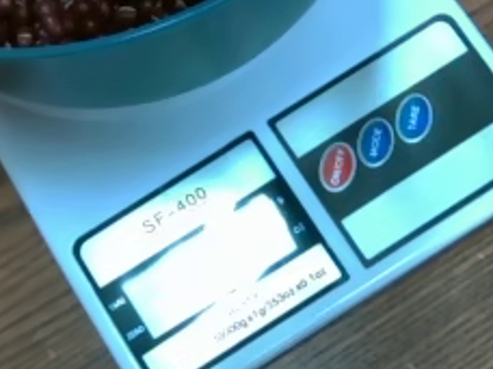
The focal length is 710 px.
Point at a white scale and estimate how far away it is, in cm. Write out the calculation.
Location: (241, 201)
Endpoints: (56, 258), (463, 11)
Apparent size = √((463 − 56)² + (258 − 11)²) = 476 px
True size ≈ 15.0 cm
Distance = focal length × true size / apparent size = 710 × 15.0 / 476 = 22.4 cm
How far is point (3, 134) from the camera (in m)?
0.232
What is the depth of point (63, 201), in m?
0.223
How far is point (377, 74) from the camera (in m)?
0.221
